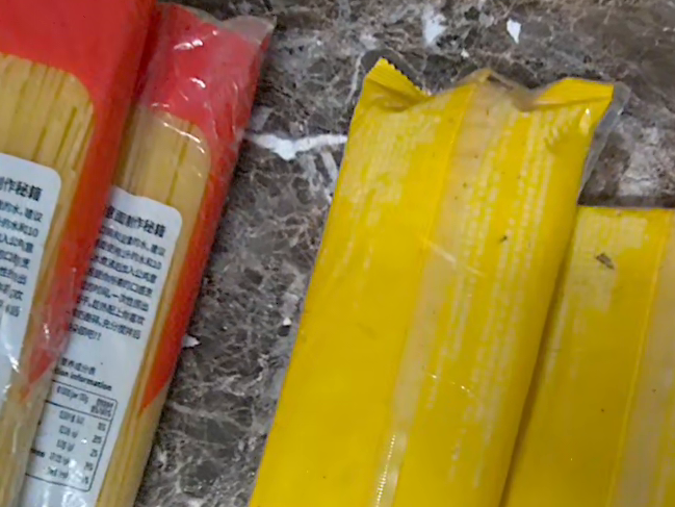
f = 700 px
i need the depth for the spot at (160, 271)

about 0.252 metres

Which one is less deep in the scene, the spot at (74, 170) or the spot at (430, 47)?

the spot at (74, 170)

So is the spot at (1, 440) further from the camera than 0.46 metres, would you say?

no

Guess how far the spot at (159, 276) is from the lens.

about 0.252 metres

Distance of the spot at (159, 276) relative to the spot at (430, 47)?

about 0.129 metres

